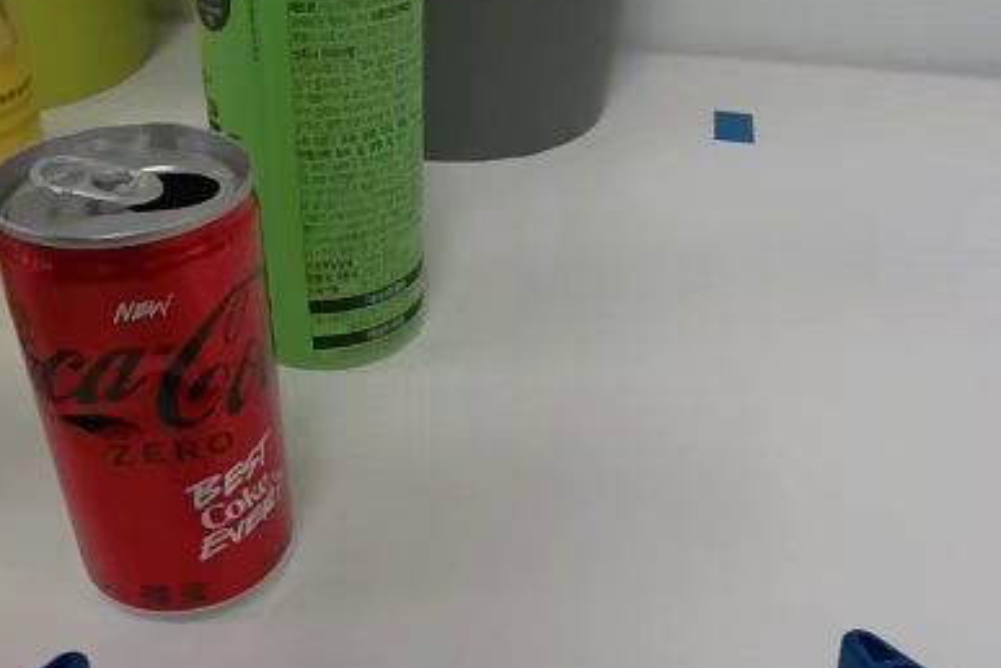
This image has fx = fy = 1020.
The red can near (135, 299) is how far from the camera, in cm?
Looks like 18.8 cm.
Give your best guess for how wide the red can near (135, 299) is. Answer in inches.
Something like 1.9 in.
